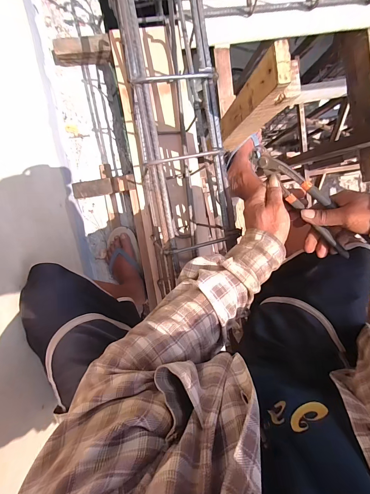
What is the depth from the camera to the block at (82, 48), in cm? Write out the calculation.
Edge pixels: (52, 54), (111, 48)
True span across the line of sight: about 17.6 cm
Span in pixels = sqrt((111 - 52)^2 + (54 - 48)^2) = 59 px
Focal length: about 260 px
Distance = focal length * true span / span in pixels = 260 * 17.6 / 59 = 77.6 cm
